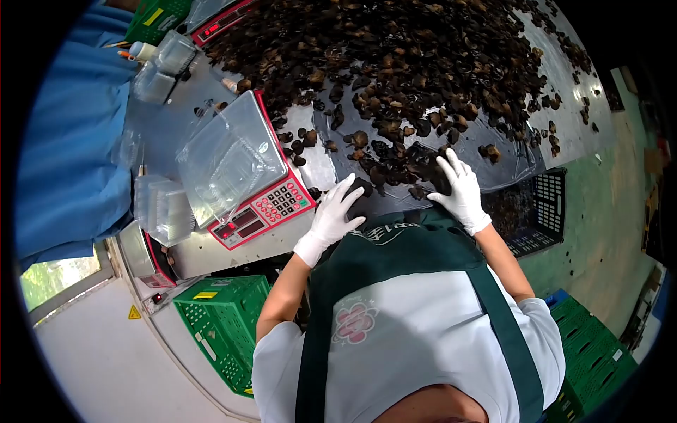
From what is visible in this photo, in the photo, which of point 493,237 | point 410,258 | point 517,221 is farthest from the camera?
point 517,221

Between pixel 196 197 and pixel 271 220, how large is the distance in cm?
20.4

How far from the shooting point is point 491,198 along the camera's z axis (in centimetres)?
89.2

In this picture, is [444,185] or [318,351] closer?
[318,351]

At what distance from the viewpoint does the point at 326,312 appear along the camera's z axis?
0.774 feet

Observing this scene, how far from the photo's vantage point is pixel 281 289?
40.1 cm

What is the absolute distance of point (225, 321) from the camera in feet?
2.738

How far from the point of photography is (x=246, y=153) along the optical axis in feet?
1.336

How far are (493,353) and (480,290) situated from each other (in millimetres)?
77

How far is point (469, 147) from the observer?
443 millimetres

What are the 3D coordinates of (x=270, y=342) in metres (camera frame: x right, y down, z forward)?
(-0.112, 0.185, 0.267)

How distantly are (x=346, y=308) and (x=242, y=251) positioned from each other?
0.459 m

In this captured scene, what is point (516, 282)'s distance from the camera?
31.0 cm

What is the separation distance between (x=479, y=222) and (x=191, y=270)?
2.934 feet

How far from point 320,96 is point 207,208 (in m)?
0.388

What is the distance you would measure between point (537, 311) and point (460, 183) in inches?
10.62

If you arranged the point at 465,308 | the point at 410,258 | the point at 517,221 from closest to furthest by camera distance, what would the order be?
the point at 465,308
the point at 410,258
the point at 517,221

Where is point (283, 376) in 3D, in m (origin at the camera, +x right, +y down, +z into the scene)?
(-0.071, 0.181, 0.188)

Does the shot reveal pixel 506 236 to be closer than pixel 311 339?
No

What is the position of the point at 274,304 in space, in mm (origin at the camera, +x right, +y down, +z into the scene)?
(-141, 173, 385)

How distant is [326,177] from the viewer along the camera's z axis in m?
0.503

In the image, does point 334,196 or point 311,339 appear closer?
point 311,339

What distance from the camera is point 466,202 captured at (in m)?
0.363
